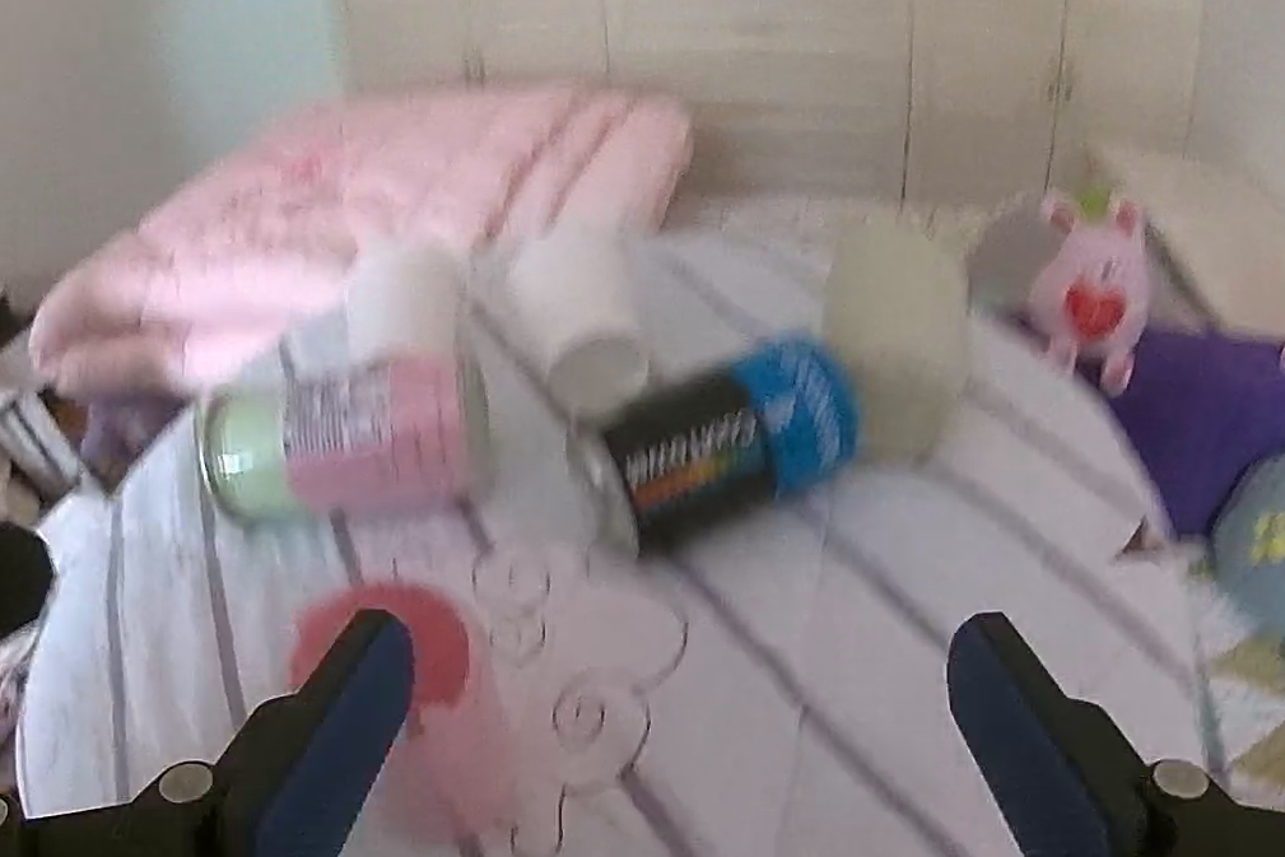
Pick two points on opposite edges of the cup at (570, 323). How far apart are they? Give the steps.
True size ~ 6.3 cm
Endpoints: (521, 336), (637, 307)
Size in pixels = sqrt((637 - 521)**2 + (336 - 307)**2) = 120 px
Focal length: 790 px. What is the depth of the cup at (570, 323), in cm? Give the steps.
Depth = focal length * true size / size in pixels = 790 * 6.3 / 120 = 41.5 cm
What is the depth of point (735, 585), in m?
0.31
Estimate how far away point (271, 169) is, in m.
1.31
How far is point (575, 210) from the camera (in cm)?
119.5
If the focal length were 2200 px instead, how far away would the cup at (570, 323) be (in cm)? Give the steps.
Depth = focal length * true size / size in pixels = 2200 * 6.3 / 120 = 115.5 cm
